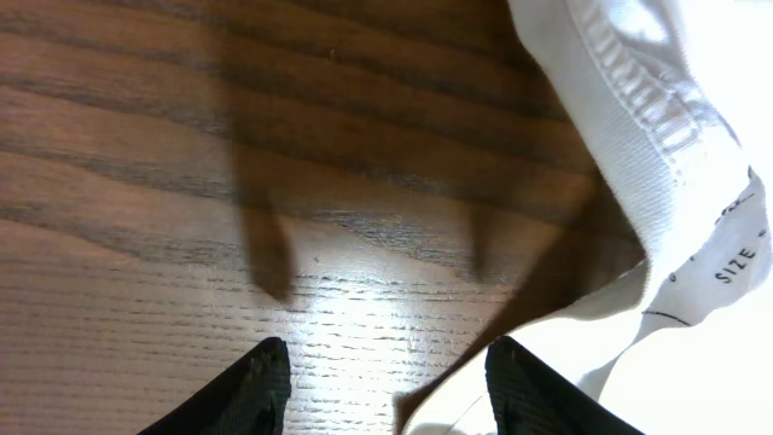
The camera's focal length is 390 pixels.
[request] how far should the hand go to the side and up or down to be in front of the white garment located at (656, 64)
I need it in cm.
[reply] right by 6.1 centimetres / up by 6.5 centimetres
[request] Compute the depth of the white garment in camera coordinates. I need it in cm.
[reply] around 8.7 centimetres
